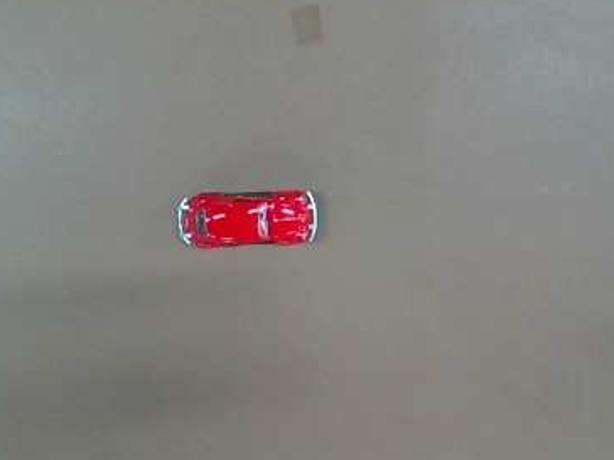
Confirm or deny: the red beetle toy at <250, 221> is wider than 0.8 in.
Yep.
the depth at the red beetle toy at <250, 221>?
Roughly 21.2 in.
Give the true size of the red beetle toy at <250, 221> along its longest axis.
Roughly 4.6 in.
